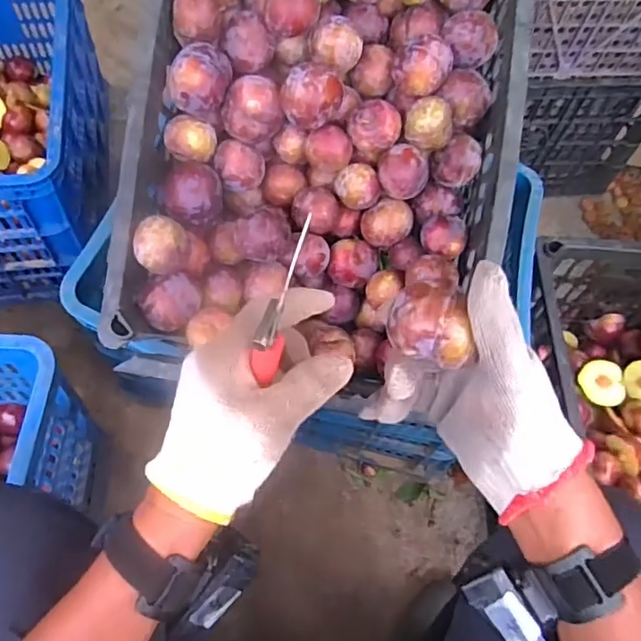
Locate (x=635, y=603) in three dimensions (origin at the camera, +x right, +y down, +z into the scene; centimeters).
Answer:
(18.2, 16.3, 34.9)

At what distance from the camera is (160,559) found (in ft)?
1.060

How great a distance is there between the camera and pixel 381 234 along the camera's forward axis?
608 mm

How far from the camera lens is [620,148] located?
1.087 meters

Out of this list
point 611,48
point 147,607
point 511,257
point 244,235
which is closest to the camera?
point 147,607

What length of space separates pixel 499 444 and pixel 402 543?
443mm

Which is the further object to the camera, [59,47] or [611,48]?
[611,48]

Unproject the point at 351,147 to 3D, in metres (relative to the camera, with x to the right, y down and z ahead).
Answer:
(0.031, -0.178, 0.580)

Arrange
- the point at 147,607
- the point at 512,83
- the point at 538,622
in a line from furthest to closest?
1. the point at 512,83
2. the point at 538,622
3. the point at 147,607

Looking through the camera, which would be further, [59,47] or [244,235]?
[59,47]

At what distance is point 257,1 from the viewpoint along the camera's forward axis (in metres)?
0.573

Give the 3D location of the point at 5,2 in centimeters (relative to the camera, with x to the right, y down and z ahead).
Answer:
(-57.6, -58.3, 100.3)

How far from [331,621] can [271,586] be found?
8.7 cm

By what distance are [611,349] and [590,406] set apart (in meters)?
0.146

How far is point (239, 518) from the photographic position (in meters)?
0.743

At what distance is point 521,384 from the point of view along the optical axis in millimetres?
352

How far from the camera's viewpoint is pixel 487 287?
336 millimetres

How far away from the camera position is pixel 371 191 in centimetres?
59.0

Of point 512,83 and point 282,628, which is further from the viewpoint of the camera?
point 282,628

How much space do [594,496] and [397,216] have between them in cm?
33.6

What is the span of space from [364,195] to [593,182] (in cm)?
75.8

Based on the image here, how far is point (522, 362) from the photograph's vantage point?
0.352 meters

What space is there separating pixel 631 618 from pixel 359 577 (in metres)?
0.460
